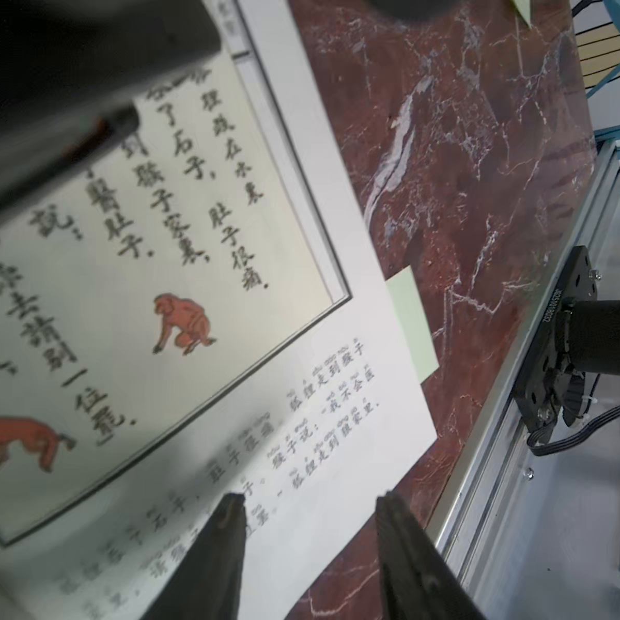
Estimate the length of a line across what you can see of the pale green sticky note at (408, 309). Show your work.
Actual size ≈ 6.6 cm
Edge pixels: (397, 273), (428, 375)
Size in pixels = √((428 - 397)² + (375 - 273)²) = 107 px
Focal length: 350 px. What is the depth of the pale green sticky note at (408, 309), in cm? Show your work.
Distance = focal length · actual size / size in pixels = 350 · 6.6 / 107 = 21.6 cm
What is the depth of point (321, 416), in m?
0.162
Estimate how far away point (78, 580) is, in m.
0.107
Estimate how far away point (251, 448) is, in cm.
14.2
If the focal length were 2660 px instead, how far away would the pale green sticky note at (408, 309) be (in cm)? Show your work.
Distance = focal length · actual size / size in pixels = 2660 · 6.6 / 107 = 164.1 cm
